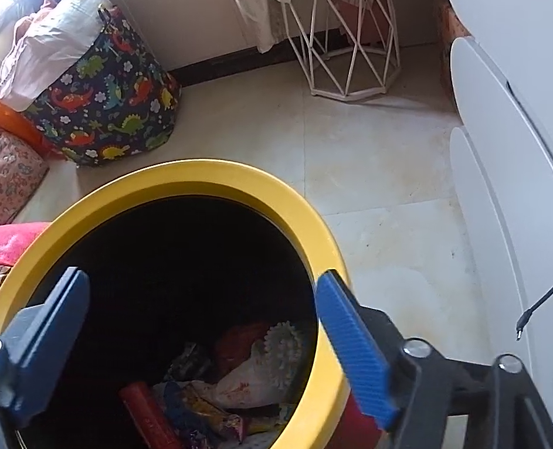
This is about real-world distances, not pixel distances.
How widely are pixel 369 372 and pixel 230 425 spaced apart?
282mm

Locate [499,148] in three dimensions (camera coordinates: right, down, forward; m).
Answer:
(0.326, -0.094, 0.435)

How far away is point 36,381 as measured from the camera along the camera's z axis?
0.067m

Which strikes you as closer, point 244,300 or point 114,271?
point 114,271

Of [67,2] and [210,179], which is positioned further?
[67,2]

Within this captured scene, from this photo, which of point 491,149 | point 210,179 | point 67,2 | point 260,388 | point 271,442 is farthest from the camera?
point 67,2

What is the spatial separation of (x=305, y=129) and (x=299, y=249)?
0.903 metres

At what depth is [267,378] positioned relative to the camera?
335 mm

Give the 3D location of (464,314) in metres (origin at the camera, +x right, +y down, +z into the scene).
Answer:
(0.364, 0.177, 0.606)

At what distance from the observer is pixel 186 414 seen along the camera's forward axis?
1.038 ft

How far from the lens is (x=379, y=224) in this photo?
79.2cm

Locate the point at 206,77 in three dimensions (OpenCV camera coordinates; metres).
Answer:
(-0.273, -0.602, 1.363)

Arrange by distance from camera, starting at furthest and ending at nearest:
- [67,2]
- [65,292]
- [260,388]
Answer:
[67,2]
[260,388]
[65,292]

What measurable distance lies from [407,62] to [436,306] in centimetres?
85.4

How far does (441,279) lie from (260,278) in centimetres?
50.1

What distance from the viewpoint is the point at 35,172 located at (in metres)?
1.310

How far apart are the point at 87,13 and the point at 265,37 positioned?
595mm

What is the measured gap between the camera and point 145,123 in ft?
3.731

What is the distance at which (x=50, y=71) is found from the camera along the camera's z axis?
846 millimetres

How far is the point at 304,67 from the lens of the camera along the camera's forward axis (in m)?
1.091

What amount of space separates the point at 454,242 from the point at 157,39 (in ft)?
4.101

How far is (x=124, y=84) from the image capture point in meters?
1.019
